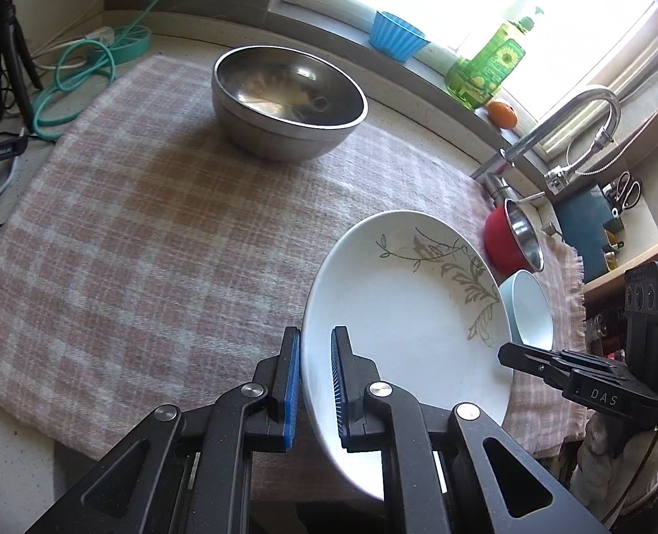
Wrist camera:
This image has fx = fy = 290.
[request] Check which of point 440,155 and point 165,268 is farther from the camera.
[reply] point 440,155
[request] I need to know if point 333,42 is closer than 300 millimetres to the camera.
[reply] no
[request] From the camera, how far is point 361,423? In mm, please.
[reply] 71
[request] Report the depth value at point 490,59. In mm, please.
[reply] 333
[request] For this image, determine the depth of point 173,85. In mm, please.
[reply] 235
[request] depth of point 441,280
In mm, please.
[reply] 196
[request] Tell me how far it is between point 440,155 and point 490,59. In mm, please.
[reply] 212
